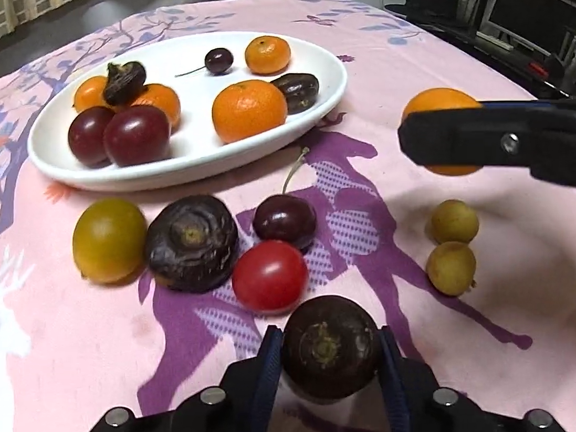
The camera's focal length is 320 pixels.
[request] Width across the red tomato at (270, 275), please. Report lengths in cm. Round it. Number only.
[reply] 3
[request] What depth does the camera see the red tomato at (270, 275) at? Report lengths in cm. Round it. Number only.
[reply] 12
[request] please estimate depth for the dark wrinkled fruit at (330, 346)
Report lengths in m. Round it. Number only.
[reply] 0.10
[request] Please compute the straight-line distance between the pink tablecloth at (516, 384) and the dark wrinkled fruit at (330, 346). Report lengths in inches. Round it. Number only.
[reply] 4
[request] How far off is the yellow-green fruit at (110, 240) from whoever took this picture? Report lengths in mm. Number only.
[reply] 117
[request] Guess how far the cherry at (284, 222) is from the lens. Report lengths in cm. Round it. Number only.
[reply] 14
